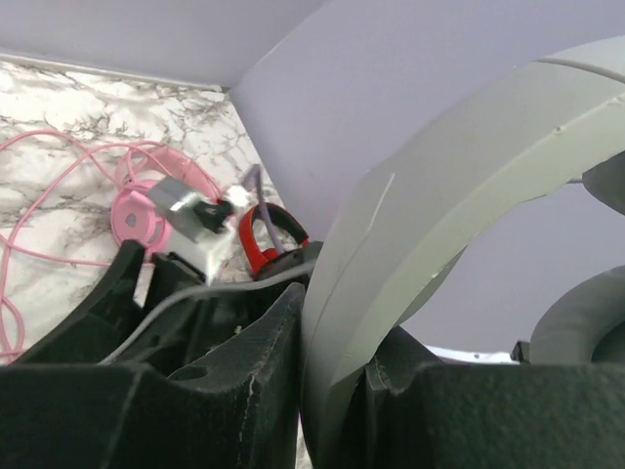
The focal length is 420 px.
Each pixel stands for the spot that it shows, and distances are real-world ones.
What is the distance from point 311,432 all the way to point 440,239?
54mm

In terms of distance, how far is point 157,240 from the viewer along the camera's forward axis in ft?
1.810

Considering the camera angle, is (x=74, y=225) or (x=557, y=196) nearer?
(x=74, y=225)

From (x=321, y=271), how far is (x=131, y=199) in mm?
511

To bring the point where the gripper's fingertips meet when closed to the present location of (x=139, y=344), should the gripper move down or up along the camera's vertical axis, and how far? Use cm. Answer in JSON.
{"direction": "down", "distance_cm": 5.4}

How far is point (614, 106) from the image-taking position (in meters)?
0.063

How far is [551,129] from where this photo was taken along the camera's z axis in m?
0.065

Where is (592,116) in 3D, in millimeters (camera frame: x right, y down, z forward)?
(45, -19, 64)

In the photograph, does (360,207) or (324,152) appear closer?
(360,207)

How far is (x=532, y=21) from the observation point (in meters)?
0.645

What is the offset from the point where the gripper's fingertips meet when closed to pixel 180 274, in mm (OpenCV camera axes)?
(-105, 9, 176)

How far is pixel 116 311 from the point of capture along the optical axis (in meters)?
0.344

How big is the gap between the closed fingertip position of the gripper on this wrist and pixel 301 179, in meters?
0.786

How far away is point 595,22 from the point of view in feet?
1.980

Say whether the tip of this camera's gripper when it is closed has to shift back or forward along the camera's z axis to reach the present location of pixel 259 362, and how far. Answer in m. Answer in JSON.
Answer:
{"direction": "back", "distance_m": 0.067}

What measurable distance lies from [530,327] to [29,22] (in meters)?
0.891

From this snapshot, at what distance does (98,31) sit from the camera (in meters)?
0.638

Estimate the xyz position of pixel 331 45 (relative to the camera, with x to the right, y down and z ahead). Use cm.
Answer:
(3.9, -36.9, 82.8)

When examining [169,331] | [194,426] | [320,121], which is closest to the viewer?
[194,426]

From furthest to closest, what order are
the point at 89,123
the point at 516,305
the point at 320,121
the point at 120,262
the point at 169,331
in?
the point at 320,121 → the point at 516,305 → the point at 89,123 → the point at 120,262 → the point at 169,331

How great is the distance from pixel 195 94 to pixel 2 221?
1.508 feet

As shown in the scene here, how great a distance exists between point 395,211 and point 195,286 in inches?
9.80

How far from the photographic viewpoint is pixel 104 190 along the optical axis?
0.611 metres

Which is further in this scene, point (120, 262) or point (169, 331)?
point (120, 262)

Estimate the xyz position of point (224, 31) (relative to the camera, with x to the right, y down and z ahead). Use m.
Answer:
(-0.155, -0.359, 0.767)

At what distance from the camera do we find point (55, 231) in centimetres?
53.7

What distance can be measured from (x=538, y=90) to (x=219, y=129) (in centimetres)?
84.4
